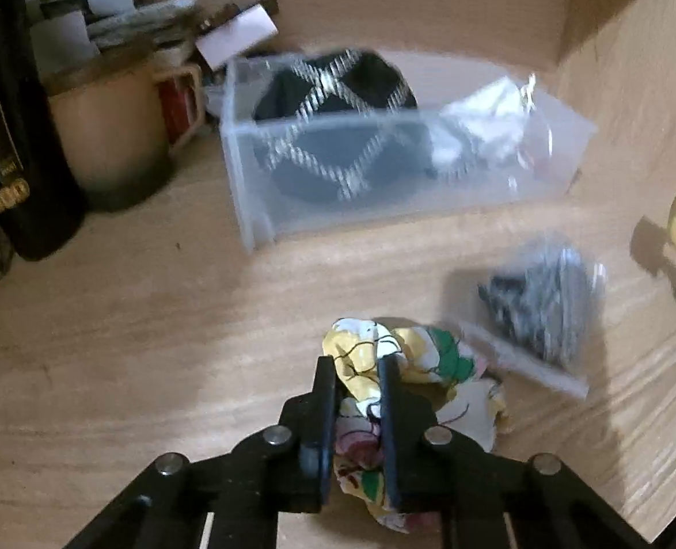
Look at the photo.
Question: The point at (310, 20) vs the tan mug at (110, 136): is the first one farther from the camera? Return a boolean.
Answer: true

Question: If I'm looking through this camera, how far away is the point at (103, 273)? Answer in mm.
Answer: roughly 191 millimetres

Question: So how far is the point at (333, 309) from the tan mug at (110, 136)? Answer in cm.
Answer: roughly 19.0 centimetres

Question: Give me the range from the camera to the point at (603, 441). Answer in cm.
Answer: roughly 12.0 centimetres

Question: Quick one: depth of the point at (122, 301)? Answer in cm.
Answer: roughly 17.7 centimetres

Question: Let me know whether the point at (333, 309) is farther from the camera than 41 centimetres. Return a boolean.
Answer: false

